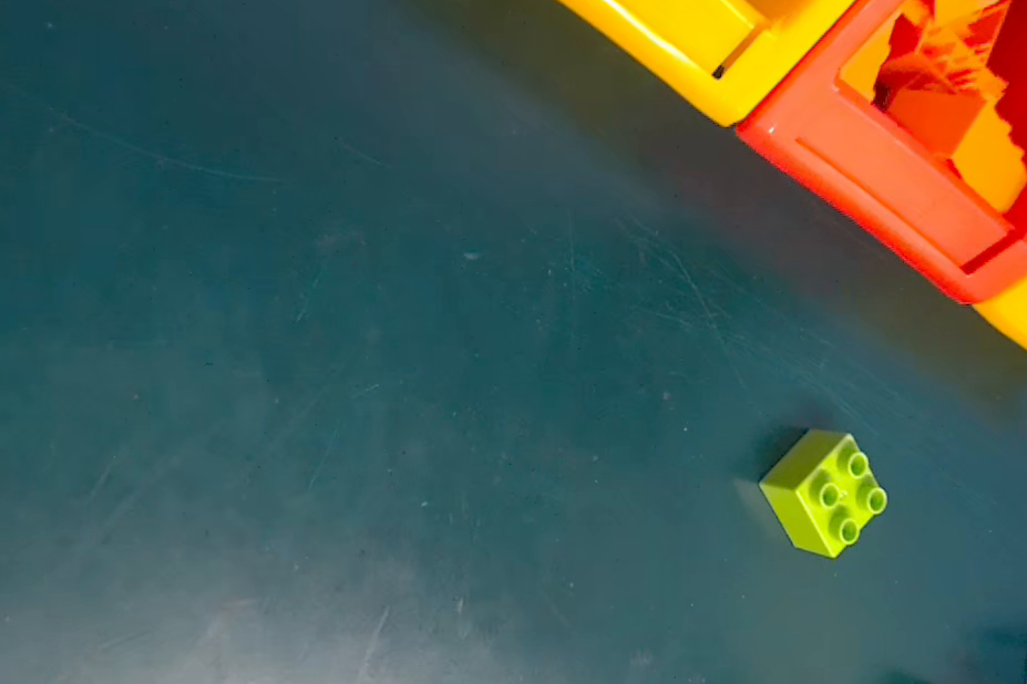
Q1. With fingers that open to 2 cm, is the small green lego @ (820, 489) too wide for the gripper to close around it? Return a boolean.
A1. True

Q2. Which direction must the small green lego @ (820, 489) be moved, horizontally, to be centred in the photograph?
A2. Left

